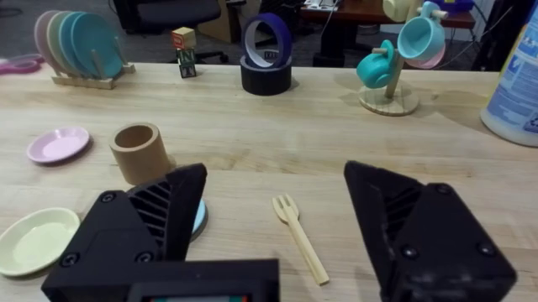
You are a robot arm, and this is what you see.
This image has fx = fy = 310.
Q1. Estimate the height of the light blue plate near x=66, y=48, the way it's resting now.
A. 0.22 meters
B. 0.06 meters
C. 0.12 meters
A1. C

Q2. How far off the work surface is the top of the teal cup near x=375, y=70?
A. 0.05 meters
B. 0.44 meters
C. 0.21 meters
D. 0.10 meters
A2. D

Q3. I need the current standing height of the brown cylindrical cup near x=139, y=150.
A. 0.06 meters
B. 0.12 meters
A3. A

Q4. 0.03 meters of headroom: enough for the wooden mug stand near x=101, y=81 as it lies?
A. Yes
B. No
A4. B

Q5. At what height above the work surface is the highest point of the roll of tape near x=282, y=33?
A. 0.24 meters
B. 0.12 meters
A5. B

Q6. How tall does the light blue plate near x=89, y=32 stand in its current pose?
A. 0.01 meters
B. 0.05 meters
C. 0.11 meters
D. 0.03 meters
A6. C

